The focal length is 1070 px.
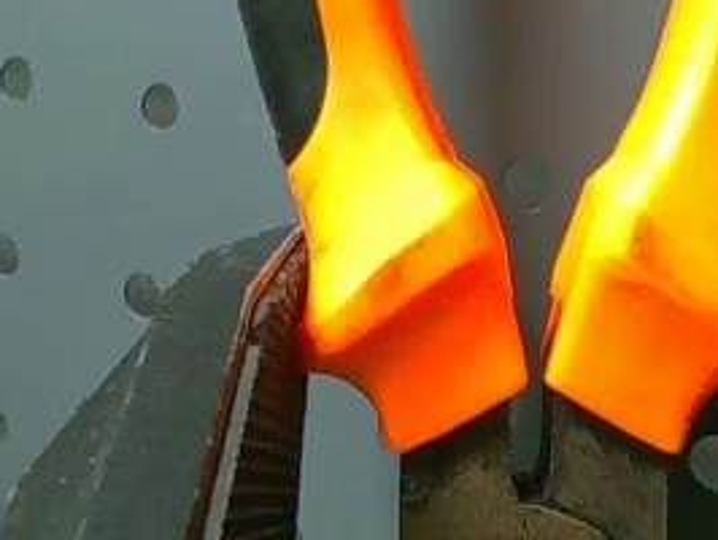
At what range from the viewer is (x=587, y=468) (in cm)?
9.0

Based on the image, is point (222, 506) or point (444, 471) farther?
point (444, 471)

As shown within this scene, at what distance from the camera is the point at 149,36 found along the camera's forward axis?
13.3cm

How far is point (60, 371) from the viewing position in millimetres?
149

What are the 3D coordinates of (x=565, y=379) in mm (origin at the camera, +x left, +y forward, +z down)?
(-17, 86, 9)

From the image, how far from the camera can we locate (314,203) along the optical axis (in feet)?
0.277

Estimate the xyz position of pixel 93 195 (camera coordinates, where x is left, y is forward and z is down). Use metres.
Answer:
(0.035, 0.141, -0.010)

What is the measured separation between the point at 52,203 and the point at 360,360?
7.3cm

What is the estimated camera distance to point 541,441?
0.302ft

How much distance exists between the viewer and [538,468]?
0.300 ft

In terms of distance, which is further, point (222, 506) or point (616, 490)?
point (616, 490)

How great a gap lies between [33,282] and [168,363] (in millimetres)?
79

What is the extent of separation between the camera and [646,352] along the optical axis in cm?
8.4

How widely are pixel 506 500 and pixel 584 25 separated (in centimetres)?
5.0

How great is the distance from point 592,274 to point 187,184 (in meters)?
0.066

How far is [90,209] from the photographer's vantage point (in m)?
0.142

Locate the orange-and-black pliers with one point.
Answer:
(519, 330)
